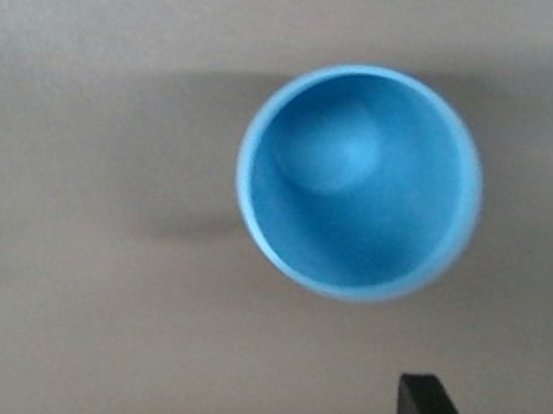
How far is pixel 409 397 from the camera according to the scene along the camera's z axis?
0.484 ft

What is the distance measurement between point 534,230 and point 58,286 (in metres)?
0.23

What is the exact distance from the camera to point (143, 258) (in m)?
0.37

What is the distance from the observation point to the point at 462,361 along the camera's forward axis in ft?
1.26

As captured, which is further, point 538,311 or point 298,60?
point 538,311

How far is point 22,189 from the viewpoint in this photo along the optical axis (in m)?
0.36

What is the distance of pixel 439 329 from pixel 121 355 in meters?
0.15

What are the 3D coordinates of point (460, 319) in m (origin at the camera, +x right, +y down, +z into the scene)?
(0.087, 0.053, 0.380)

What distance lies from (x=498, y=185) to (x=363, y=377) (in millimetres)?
112

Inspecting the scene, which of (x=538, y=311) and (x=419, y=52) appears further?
(x=538, y=311)

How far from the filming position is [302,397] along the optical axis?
38.6 centimetres

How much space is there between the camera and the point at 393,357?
38.3 centimetres

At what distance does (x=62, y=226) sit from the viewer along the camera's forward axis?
14.26 inches

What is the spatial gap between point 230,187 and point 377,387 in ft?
0.40

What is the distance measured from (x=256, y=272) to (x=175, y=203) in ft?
0.17

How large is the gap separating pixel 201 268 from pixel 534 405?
0.17 meters

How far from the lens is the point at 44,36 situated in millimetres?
341

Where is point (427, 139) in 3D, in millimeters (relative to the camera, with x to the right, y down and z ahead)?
(58, -27, 305)

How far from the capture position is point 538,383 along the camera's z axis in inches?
15.30

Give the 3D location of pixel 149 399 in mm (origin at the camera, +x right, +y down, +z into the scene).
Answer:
(-63, 93, 383)
